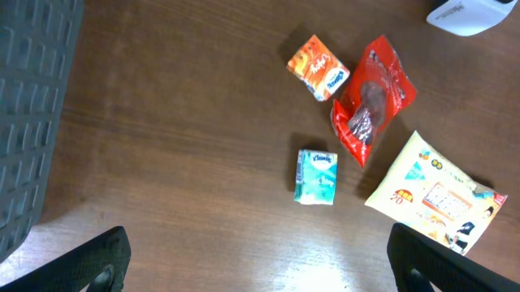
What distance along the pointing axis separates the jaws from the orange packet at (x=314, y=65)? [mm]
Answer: 293 millimeters.
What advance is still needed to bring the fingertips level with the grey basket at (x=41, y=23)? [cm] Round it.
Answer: 19 centimeters.
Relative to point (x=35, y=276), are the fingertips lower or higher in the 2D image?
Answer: Higher.
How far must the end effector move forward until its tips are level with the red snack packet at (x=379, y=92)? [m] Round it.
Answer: 0.29 meters.
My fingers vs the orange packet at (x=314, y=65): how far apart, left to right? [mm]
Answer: Right 72 millimeters.
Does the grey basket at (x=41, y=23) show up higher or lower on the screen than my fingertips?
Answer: Higher.
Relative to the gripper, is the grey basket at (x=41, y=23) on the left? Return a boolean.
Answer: True
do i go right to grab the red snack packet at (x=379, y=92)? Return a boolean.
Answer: True
